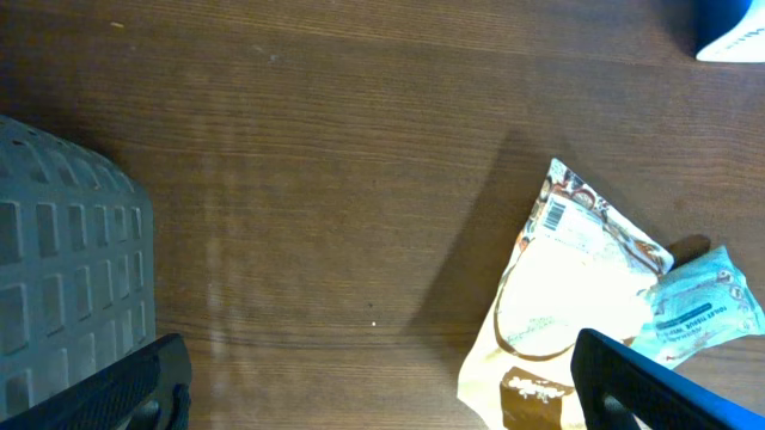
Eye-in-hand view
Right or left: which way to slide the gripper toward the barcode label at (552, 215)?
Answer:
Right, no doubt.
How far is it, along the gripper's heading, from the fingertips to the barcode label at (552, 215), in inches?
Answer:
Still 8.5 in.
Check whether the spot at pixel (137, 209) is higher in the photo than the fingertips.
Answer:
Yes.
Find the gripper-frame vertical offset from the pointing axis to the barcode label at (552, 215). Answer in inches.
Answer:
Move 2.7 in down.
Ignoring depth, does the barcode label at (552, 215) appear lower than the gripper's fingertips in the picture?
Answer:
No.
